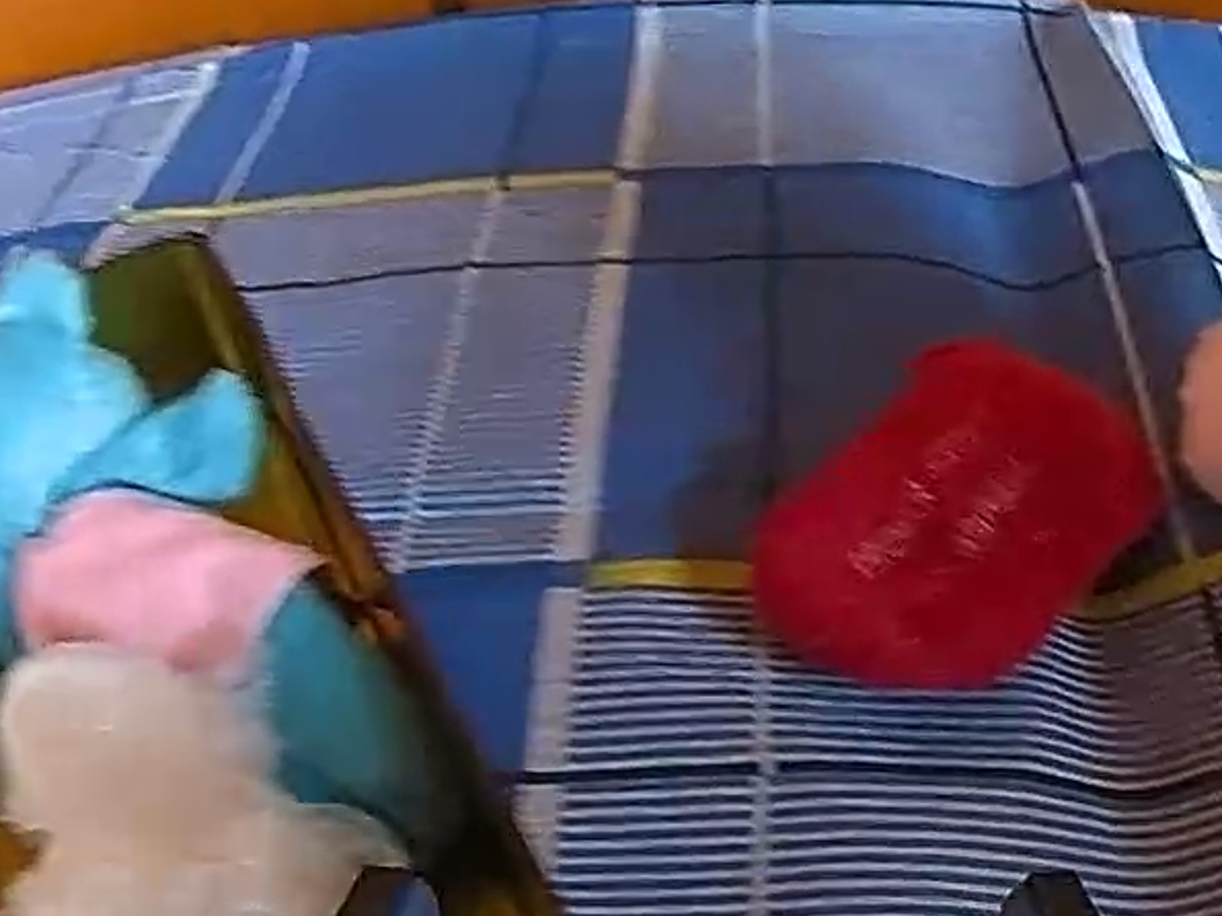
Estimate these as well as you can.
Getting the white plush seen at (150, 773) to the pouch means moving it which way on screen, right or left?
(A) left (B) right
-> B
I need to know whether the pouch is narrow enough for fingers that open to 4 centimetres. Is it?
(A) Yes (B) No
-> B
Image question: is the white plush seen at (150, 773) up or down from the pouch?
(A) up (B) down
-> B
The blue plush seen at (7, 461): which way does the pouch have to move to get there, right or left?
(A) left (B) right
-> A
